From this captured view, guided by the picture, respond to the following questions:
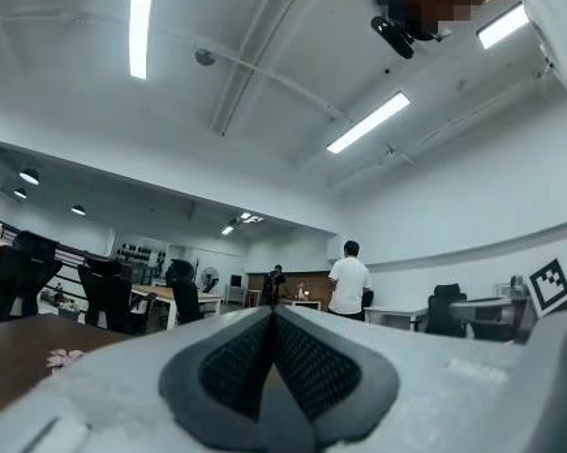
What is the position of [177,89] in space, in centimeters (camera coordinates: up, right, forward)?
(199.4, -151.5, 219.8)

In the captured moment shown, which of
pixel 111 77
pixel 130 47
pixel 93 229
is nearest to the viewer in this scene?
pixel 130 47

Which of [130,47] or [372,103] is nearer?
[130,47]

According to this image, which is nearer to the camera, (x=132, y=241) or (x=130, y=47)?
(x=130, y=47)

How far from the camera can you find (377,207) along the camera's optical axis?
331.4 cm

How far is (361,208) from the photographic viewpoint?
3605mm

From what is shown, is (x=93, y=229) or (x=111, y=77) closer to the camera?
(x=111, y=77)

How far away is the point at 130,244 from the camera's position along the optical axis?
386.8 cm

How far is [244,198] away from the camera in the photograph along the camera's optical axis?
298.5 centimetres

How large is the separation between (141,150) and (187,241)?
2.687 metres

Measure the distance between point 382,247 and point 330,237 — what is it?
1144 millimetres

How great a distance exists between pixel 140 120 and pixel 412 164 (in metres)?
4.355

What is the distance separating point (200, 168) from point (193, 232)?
2.360 m

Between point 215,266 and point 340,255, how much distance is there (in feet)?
9.838

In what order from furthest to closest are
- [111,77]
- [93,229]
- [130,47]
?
[93,229] > [111,77] > [130,47]

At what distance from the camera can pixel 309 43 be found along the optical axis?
1626mm

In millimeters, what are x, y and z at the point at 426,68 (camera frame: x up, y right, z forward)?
(1629, 1585, 1465)

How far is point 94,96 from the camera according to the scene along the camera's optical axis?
6.087 feet

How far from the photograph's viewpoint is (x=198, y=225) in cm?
463.4

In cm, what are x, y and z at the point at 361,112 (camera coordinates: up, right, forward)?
(148.3, 106.5, 227.0)

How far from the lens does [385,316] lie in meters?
2.967

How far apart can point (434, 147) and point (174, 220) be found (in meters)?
5.484

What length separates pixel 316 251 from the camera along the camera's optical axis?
4.659m
